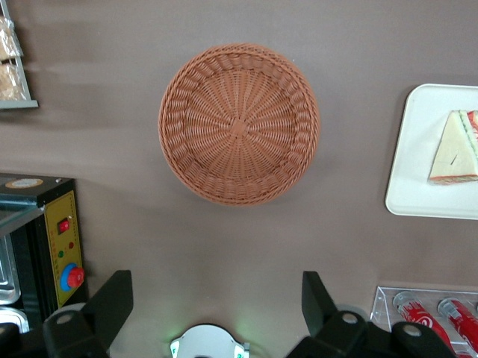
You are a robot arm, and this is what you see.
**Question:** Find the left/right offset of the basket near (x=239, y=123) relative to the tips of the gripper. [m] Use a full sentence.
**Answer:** The left/right displacement of the basket near (x=239, y=123) relative to the tool tip is 0.011 meters to the right.

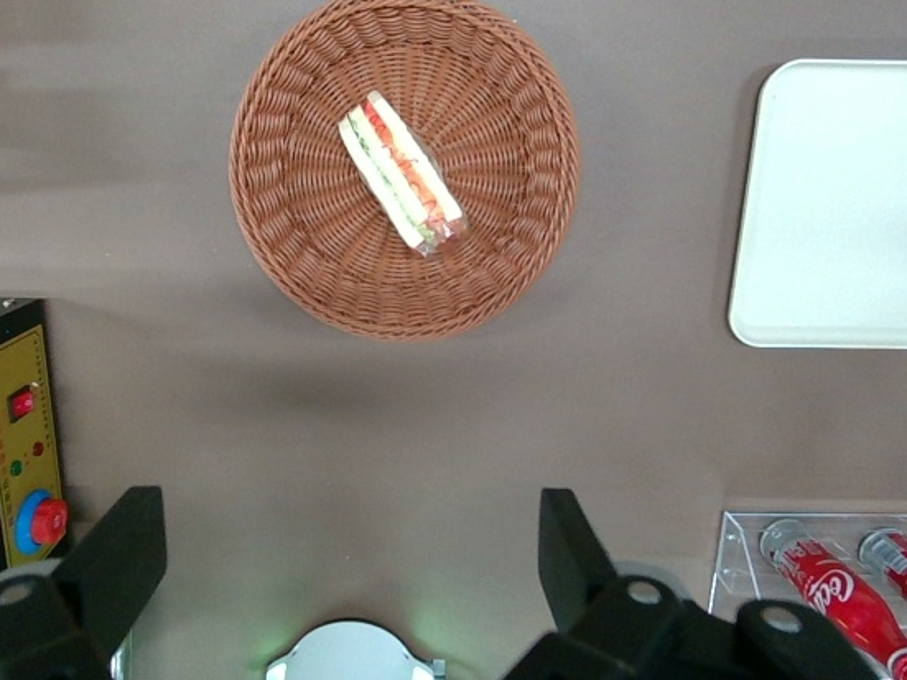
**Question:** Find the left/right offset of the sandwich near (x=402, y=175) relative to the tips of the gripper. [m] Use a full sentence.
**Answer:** The left/right displacement of the sandwich near (x=402, y=175) relative to the tool tip is 0.013 meters to the right.

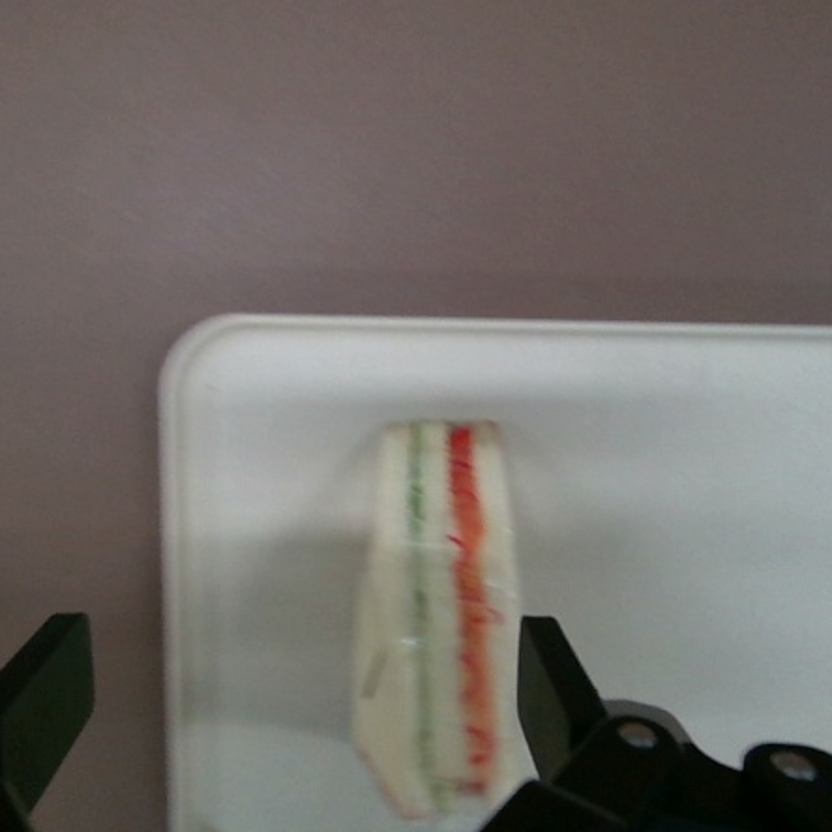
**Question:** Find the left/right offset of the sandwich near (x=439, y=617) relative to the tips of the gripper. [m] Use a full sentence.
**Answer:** The left/right displacement of the sandwich near (x=439, y=617) relative to the tool tip is 0.038 meters to the right.

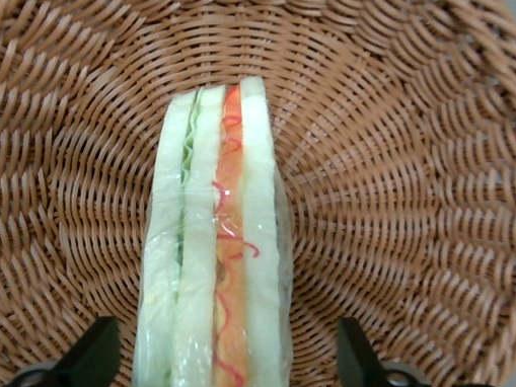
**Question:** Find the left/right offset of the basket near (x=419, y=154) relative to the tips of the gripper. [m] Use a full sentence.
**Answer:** The left/right displacement of the basket near (x=419, y=154) relative to the tool tip is 0.096 meters to the right.

